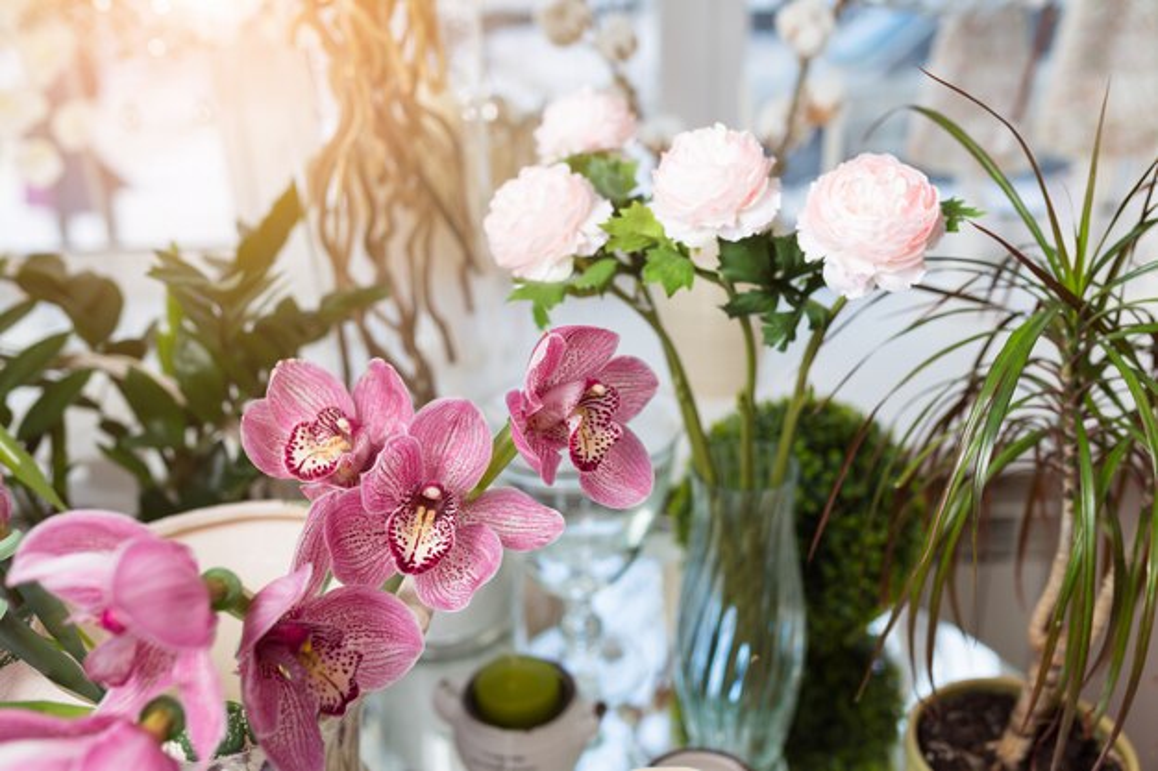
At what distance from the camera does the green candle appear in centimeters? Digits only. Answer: 106.0
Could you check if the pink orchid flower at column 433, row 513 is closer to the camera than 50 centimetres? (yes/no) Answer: no
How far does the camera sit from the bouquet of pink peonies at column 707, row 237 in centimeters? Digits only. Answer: 86.9
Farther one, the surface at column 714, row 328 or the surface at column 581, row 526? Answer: surface at column 714, row 328
